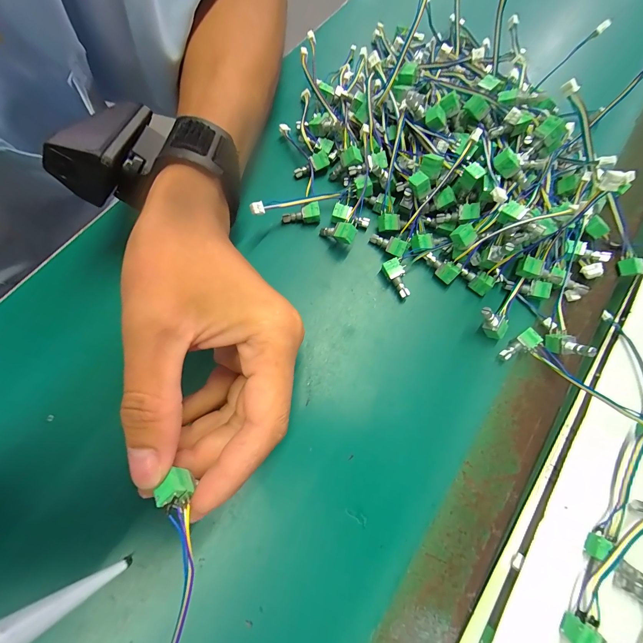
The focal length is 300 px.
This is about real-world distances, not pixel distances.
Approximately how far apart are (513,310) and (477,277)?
1.43 inches

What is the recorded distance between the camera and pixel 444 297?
8.65 inches

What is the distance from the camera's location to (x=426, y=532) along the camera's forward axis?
0.569 feet

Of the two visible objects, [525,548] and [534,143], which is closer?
[525,548]

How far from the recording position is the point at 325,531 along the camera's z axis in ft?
0.565

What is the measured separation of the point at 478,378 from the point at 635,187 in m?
0.209

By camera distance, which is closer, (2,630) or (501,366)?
(2,630)

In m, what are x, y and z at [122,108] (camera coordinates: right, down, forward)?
(-0.125, -0.134, 0.188)

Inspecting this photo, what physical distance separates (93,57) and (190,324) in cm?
21.1

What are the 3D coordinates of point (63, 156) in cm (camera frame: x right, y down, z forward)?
(-12.6, -8.1, 14.7)

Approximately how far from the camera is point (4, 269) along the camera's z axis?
22.7 cm

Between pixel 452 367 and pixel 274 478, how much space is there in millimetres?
135

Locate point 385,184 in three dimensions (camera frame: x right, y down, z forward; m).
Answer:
(0.048, -0.102, 0.224)

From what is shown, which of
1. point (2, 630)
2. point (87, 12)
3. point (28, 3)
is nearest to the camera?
point (2, 630)

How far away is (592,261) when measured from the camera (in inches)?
8.57

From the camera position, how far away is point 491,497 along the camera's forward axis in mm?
180

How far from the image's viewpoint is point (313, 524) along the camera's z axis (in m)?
0.173

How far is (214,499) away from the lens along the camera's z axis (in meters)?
0.122

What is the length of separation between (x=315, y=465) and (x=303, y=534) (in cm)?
3.7

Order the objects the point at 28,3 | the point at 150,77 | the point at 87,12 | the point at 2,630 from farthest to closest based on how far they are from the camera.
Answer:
the point at 150,77
the point at 87,12
the point at 28,3
the point at 2,630

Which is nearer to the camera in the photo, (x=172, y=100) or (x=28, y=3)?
(x=28, y=3)

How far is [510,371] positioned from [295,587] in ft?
0.606

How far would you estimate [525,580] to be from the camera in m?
0.173
